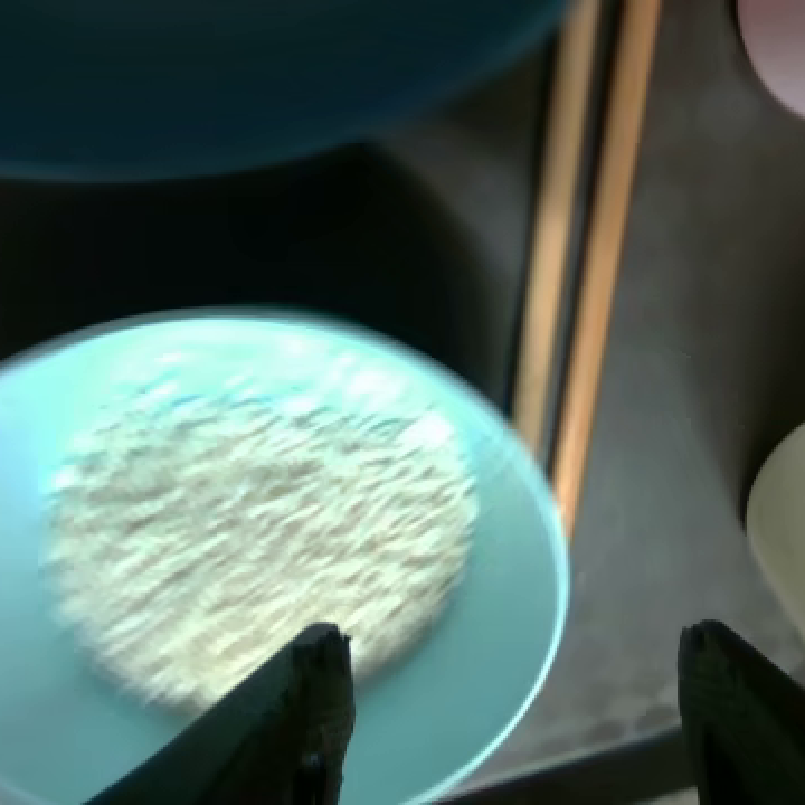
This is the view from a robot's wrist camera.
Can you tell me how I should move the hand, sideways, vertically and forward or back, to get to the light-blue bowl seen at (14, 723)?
left 0.103 meters / down 0.054 meters / forward 0.035 meters

